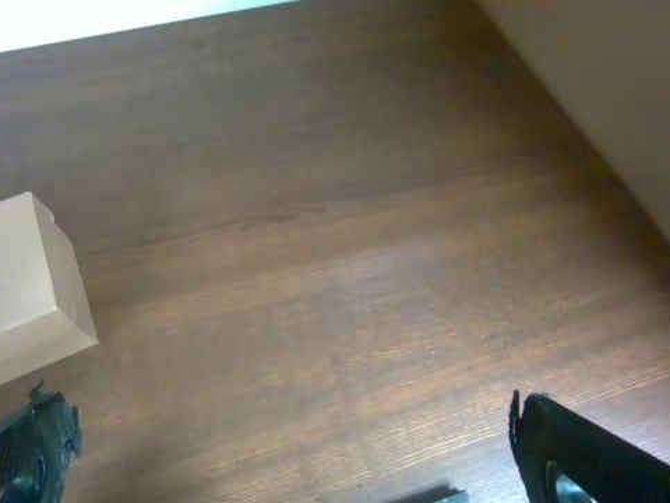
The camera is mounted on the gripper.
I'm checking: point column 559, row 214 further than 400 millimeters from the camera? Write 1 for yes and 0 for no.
1
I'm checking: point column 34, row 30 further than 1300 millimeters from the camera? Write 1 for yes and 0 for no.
0
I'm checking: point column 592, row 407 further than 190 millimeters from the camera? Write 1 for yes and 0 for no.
1
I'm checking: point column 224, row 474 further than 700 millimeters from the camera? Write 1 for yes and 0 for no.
0
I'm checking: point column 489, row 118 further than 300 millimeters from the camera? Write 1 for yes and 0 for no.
1
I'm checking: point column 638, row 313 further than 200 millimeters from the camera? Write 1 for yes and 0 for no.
1
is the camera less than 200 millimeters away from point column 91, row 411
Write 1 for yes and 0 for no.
0
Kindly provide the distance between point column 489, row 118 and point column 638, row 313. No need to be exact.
309 millimeters.
